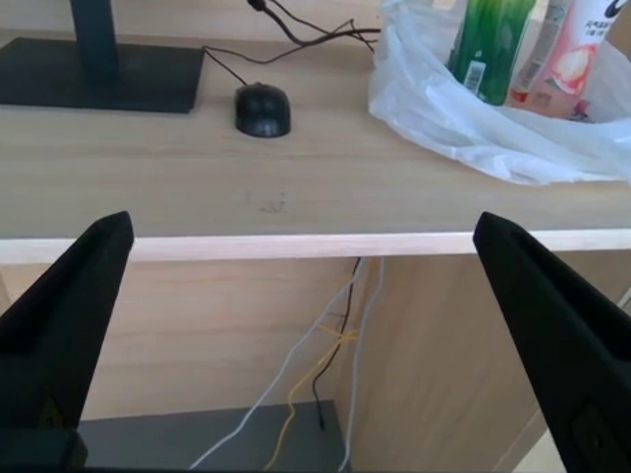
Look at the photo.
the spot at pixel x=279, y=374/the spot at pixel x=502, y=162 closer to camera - the spot at pixel x=502, y=162
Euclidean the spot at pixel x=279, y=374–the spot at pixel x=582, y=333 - 43.0 inches
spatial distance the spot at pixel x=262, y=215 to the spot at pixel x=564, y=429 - 8.7 inches
